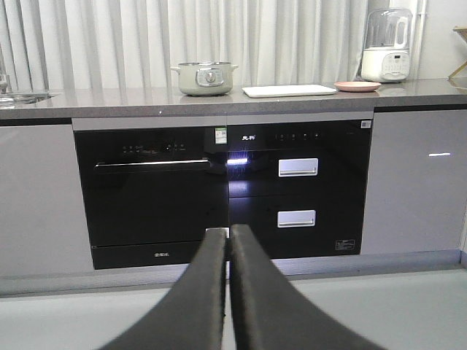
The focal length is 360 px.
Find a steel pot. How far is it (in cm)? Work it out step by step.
Location: (200, 78)
Edges: (179, 78), (232, 78)
Size in the image = 232 − 179 = 53 px
True size ≈ 23.0 cm
Distance = focal length × true size ÷ size in the image = 360 × 23.0 ÷ 53 = 156.2 cm
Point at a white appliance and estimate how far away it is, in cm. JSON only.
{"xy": [387, 55], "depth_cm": 178.3}
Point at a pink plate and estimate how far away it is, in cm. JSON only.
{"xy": [352, 87], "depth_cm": 155.6}
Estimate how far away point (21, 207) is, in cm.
144.7
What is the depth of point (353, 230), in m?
1.60
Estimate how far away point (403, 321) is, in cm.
137.9
